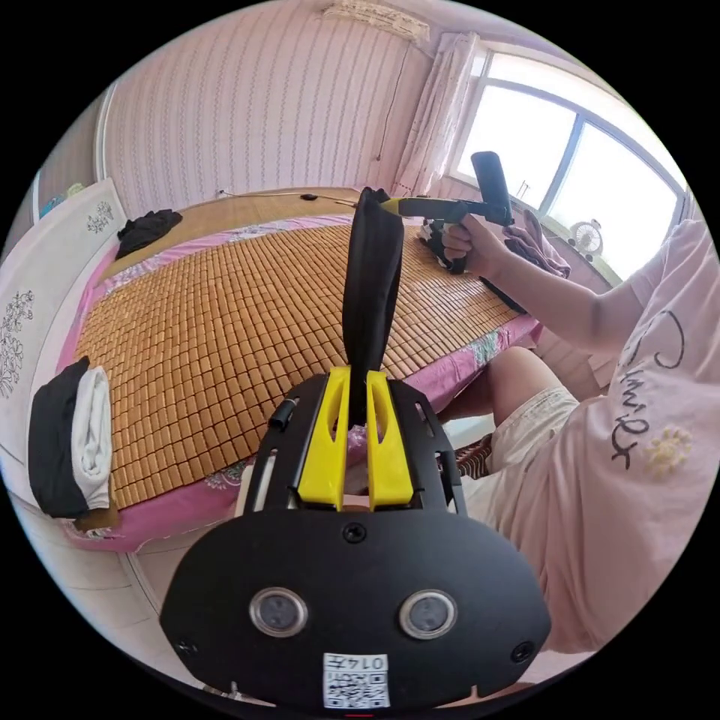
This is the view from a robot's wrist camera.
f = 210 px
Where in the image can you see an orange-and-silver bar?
not in this picture
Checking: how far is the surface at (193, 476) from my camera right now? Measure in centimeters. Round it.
23 cm
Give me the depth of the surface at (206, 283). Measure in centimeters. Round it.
46 cm
